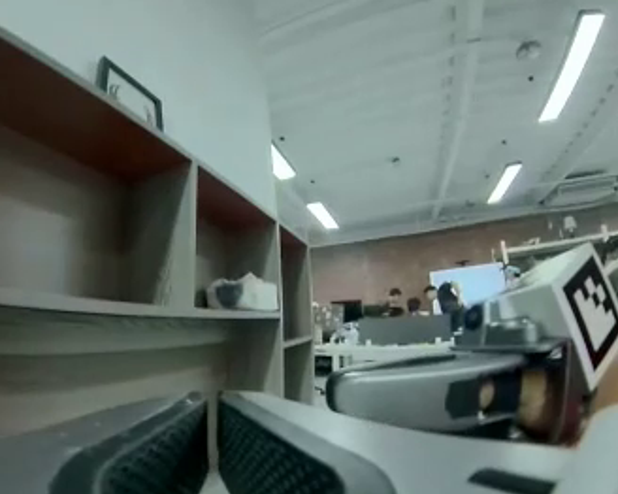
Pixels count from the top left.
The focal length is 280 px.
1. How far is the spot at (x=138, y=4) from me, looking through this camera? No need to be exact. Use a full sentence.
The spot at (x=138, y=4) lies at roughly 0.4 m from the camera.
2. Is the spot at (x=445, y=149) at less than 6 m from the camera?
Yes
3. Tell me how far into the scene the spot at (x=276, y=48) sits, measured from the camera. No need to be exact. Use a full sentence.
The spot at (x=276, y=48) appears at a camera distance of 1.9 m.
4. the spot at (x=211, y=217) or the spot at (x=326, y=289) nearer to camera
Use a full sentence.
Comparing how far the spot at (x=211, y=217) and the spot at (x=326, y=289) are from the camera, the nearer is the spot at (x=211, y=217).
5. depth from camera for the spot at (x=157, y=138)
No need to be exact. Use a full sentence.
The camera is separated from the spot at (x=157, y=138) by 0.3 m.
